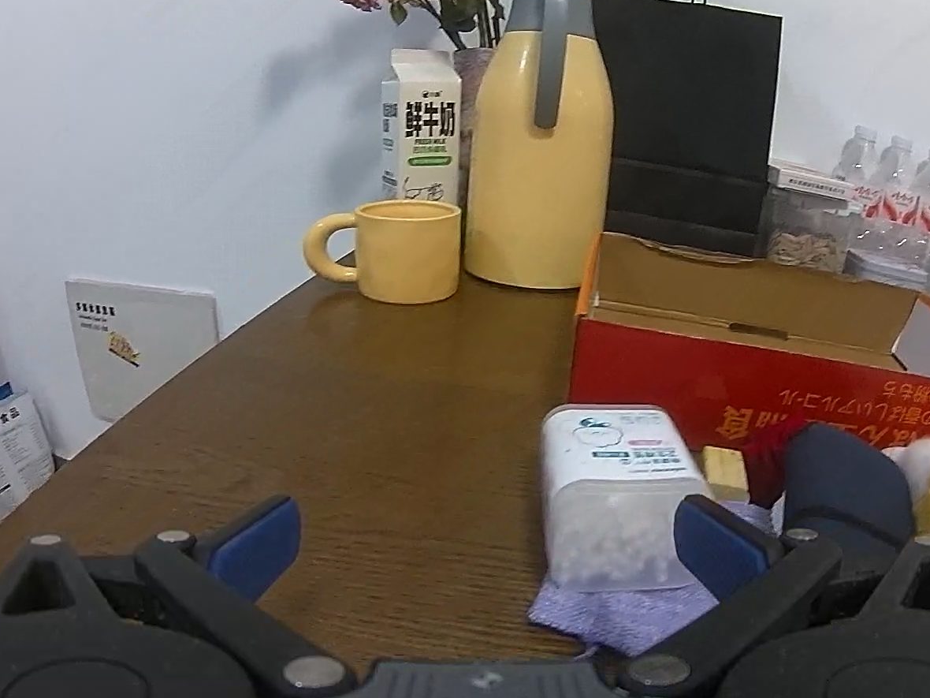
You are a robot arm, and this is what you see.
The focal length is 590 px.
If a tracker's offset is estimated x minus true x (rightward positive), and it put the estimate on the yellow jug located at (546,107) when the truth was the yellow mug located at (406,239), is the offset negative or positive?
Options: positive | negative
positive
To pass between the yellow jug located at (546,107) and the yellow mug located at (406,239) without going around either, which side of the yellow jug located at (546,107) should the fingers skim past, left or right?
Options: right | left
left
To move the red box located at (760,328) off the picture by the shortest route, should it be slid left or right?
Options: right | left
right
